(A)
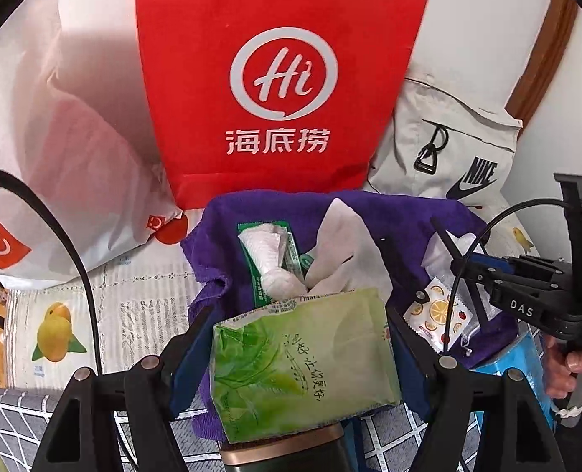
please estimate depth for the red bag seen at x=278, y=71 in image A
169 mm
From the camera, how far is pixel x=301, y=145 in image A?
235 mm
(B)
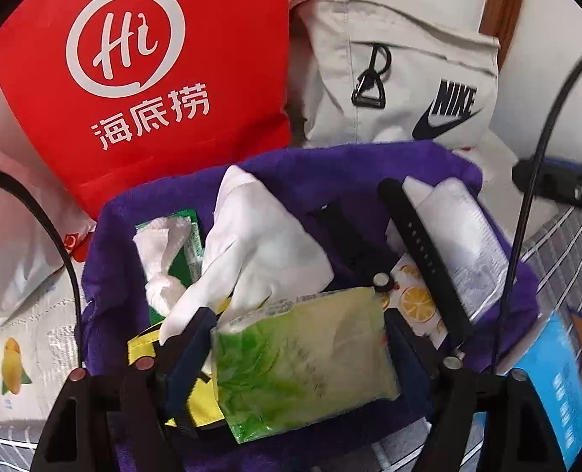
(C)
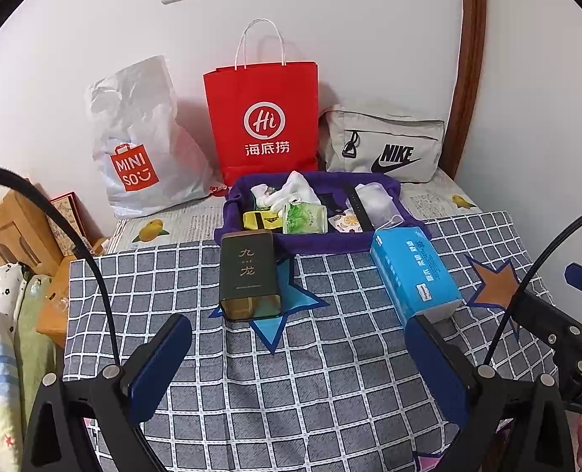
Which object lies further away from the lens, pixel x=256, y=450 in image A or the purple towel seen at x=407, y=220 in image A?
the purple towel seen at x=407, y=220 in image A
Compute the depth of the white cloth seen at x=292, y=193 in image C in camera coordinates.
480 mm
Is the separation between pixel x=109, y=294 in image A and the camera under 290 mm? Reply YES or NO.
YES
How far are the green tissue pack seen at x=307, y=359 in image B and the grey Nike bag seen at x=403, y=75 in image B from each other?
242 mm
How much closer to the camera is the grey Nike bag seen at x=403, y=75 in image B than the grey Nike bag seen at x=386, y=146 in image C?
354 mm
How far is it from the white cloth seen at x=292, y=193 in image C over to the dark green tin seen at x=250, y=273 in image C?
204 mm
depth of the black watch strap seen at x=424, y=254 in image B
166 mm
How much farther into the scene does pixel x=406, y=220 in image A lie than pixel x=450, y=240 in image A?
72 mm
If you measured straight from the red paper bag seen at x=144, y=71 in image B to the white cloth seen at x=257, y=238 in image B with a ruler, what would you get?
139 mm
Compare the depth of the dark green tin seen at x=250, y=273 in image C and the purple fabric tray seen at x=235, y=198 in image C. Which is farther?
the purple fabric tray
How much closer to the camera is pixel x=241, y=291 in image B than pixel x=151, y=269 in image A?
102 mm
